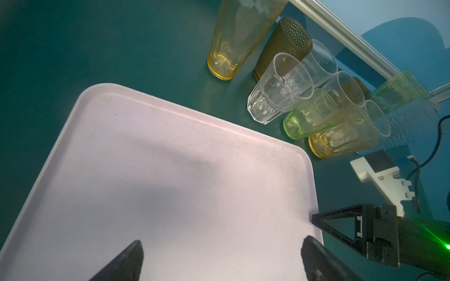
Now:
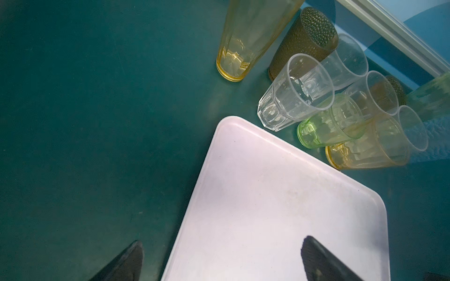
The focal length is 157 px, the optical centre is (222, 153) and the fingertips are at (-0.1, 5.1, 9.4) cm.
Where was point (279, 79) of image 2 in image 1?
[266, 76]
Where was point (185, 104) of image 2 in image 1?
[180, 98]
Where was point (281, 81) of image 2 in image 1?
[267, 77]
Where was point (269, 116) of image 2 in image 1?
[258, 110]
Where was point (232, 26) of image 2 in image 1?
[222, 30]
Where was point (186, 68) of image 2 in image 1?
[179, 66]
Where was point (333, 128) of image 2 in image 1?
[314, 119]
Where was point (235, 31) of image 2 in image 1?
[224, 35]
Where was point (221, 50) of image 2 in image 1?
[212, 52]
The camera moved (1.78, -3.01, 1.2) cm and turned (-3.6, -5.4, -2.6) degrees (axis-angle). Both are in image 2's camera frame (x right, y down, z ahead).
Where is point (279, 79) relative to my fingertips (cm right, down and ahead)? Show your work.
Match in image 1: (266, 76)
Lens distortion: small
Without the rotation = (266, 76) rotated by (3.6, 5.4, 2.6) degrees = (288, 63)
Disparity in y = 63 - 79 = -16 px
Pixels from centre = 63 - 153 = -90 px
Depth = (focal length * move down - pixels from centre * move ahead) / disparity = (157 * (-3.01) - (-90) * 1.2) / (-16) = (-472.57 - (-108)) / (-16) = -364.57 / (-16) = 22.8 cm
Right of the camera: about 8.4 cm
Down from the camera: about -10.1 cm
From the fingertips = (right, down, depth) - fingertips = (8.4, -10.1, 22.8) - (-0.1, 5.1, 9.4) = (8.5, -15.2, 13.4) cm
Would the fingertips close on that exact spot? no
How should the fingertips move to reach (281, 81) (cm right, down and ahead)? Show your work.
Match in image 1: (267, 77)
Lens distortion: small, but non-square pixels can throw off triangulation
Depth: about 21.5 cm
Right of the camera: about 8.2 cm
Down from the camera: about -9.3 cm
From the fingertips = (right, down, depth) - fingertips = (8.2, -9.3, 21.5) - (-0.1, 5.1, 9.4) = (8.3, -14.4, 12.1) cm
Would the fingertips close on that exact spot? no
